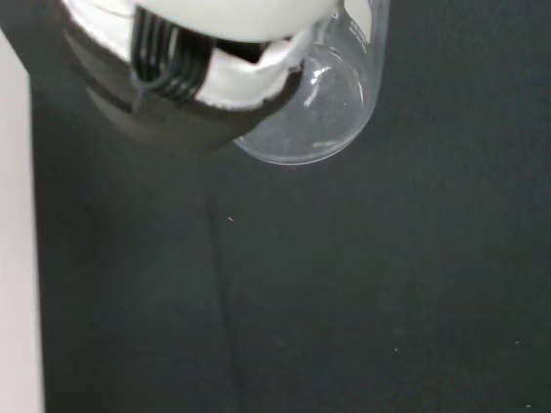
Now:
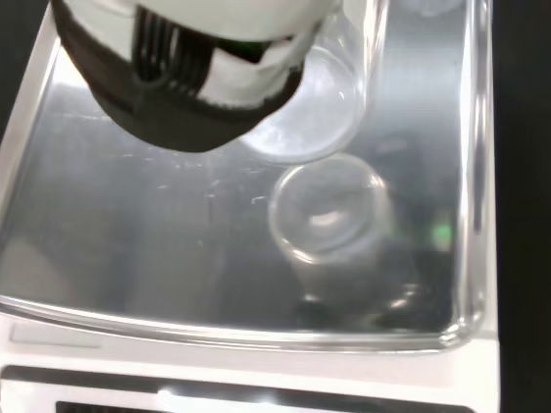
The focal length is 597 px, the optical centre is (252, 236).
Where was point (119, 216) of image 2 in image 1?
out of view
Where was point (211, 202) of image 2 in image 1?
out of view
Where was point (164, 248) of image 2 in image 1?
out of view
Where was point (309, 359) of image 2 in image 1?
out of view
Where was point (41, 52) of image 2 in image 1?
out of view
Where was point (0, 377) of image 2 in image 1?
out of view
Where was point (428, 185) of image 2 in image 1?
out of view
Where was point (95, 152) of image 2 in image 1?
out of view
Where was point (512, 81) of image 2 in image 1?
[47, 95]
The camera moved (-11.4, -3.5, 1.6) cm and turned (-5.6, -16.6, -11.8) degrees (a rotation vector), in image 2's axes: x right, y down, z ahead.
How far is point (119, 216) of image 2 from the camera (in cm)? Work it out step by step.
In image 1: out of view, so can't triangulate
Depth by eye ≈ 23.6 cm
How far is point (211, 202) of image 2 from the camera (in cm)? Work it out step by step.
In image 1: out of view, so can't triangulate
Depth by eye ≈ 23.1 cm
